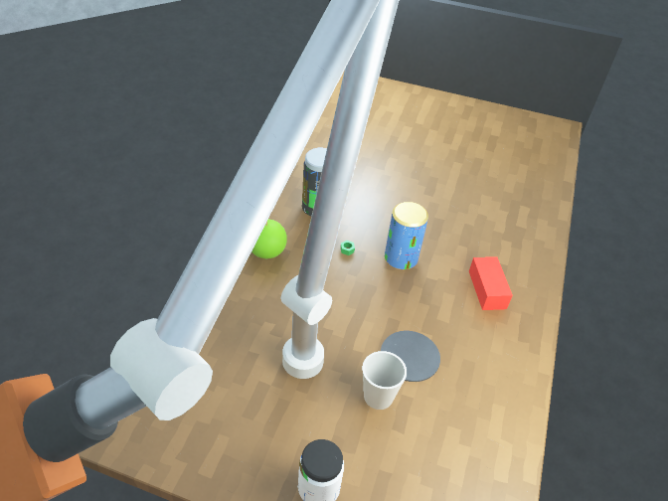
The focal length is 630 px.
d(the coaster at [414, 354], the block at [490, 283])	204 mm
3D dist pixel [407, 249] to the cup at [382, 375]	262 mm
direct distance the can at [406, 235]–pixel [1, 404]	780 mm
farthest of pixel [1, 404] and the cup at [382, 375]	The cup at [382, 375]
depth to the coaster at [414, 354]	1080 mm
